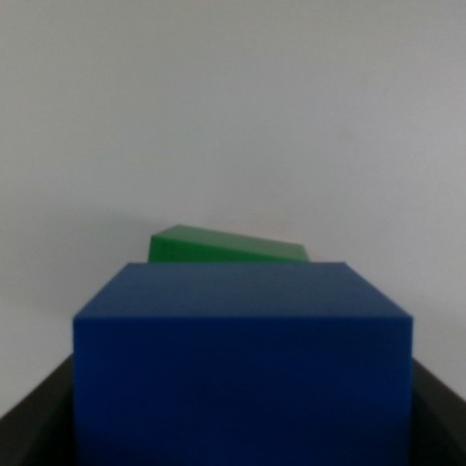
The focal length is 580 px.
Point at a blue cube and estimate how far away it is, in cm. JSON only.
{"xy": [245, 357], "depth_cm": 9.2}
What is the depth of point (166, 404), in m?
0.092
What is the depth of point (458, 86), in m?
0.253
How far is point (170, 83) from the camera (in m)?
0.264
